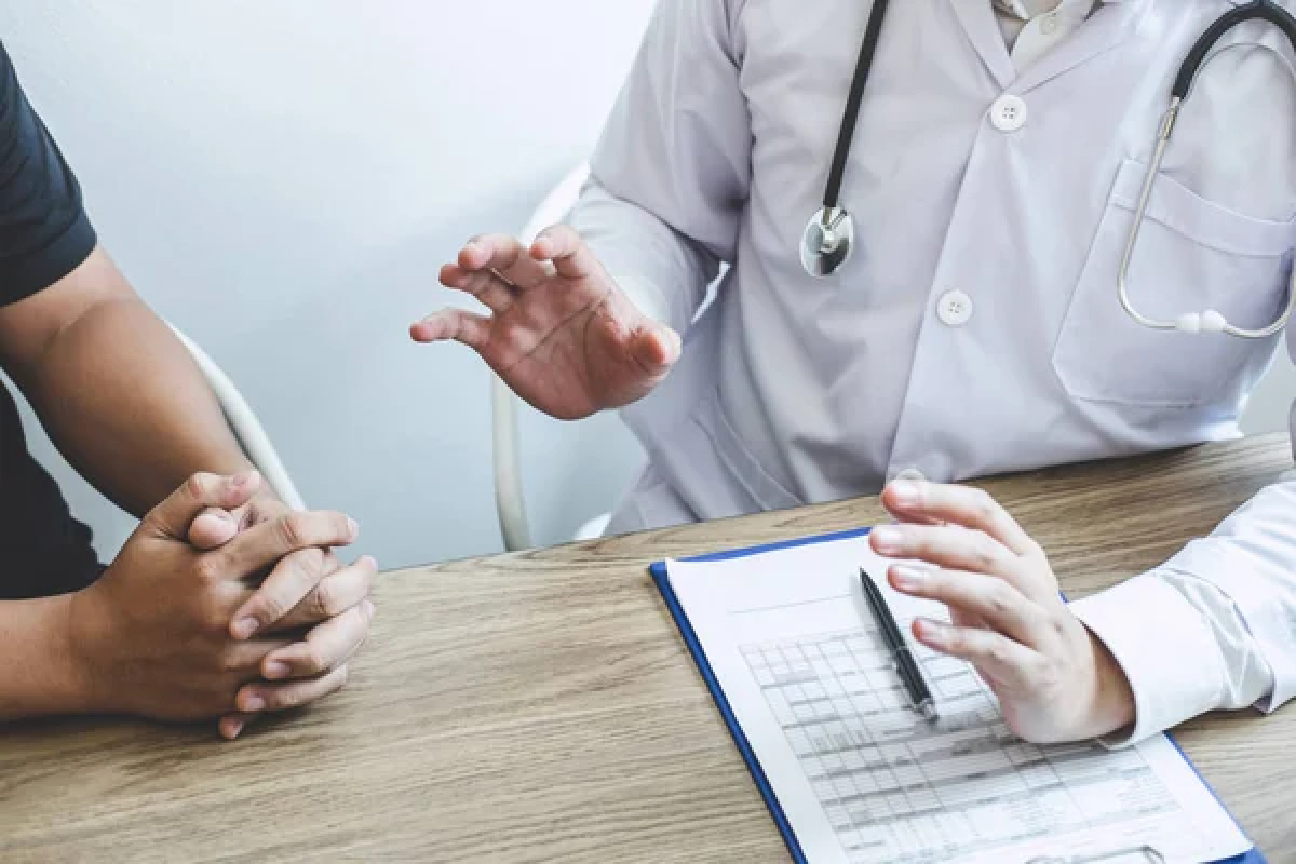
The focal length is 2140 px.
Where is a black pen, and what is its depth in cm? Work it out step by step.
Position in the image: (899, 649)
Edge pixels: (860, 569), (932, 718)
Apparent size = sqrt((932 - 860)^2 + (718 - 569)^2) = 165 px
True size ≈ 9.0 cm
Distance = focal length * true size / apparent size = 2140 * 9.0 / 165 = 116.7 cm
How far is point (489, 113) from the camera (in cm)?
175.9
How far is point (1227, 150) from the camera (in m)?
1.288
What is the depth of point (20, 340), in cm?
140.3
